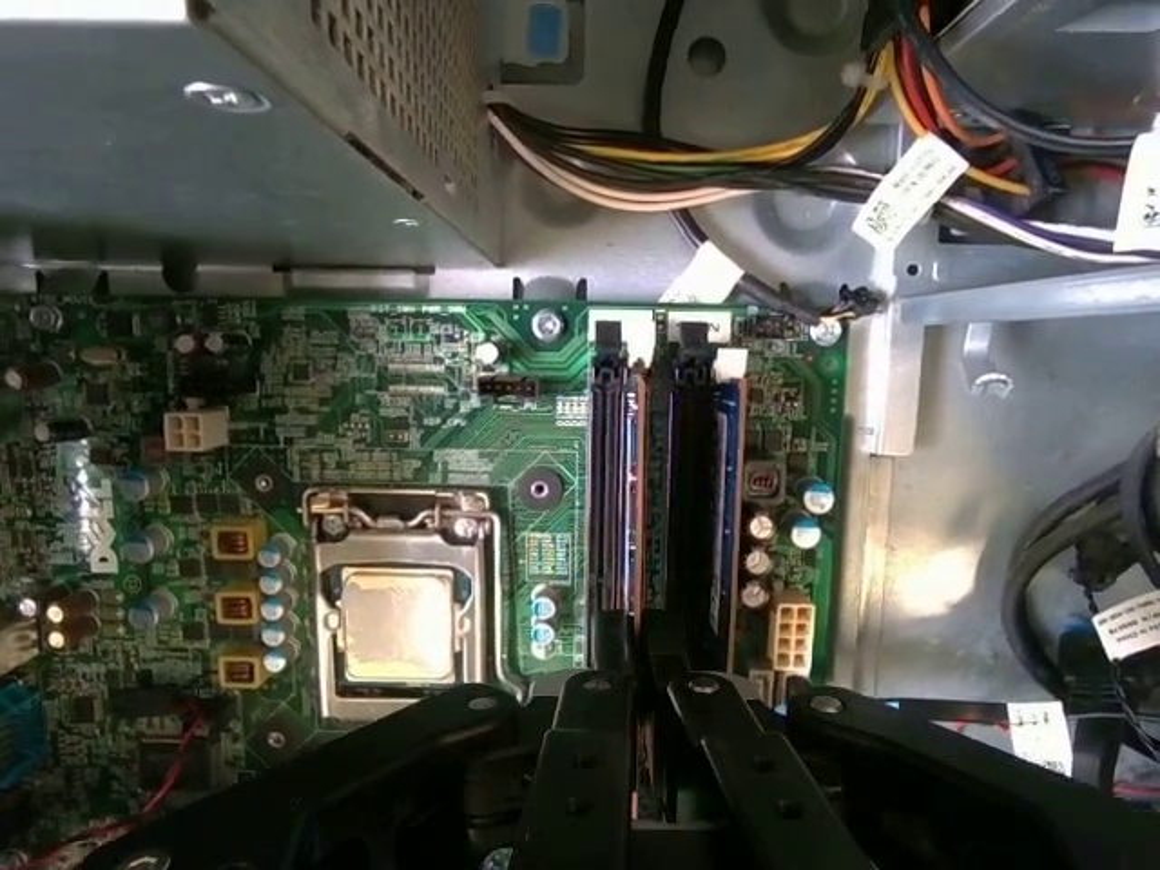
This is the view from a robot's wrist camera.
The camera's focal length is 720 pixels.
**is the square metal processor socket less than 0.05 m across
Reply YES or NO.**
YES.

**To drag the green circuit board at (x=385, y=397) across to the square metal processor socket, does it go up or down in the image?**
Down.

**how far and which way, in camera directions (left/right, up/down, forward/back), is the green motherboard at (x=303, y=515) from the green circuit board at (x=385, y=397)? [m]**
0.023 m left; 0.031 m down; 0.002 m forward.

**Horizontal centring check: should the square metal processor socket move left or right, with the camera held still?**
Right.

